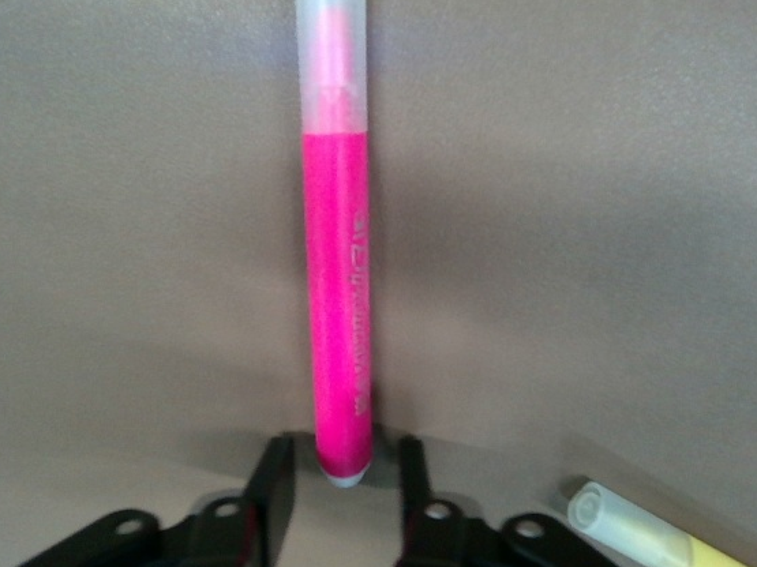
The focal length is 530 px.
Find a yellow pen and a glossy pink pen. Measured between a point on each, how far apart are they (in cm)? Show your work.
Yellow pen: pixel (681, 556), depth ≈ 15.8 cm
Glossy pink pen: pixel (333, 290), depth ≈ 13.0 cm
Difference in the image plane ≈ 13.1 cm
Depth difference = 15.8 - 13.0 = 2.8 cm
Straight-line distance = sqrt(difference in the image plane^2 + depth difference^2) = sqrt(13.1^2 + 2.8^2) = 13.4 cm
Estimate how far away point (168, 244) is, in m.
0.14
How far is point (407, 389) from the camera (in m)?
0.15
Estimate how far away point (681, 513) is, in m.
0.16
